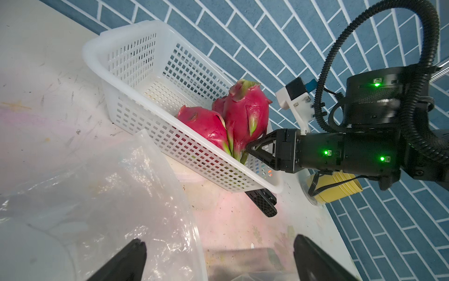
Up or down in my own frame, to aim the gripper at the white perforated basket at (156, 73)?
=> up
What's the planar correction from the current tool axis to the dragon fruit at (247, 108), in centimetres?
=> 4.8 centimetres to the right, 2.5 centimetres up
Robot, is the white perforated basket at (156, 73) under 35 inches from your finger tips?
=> yes
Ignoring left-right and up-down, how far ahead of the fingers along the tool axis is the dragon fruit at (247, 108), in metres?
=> 0.212 metres
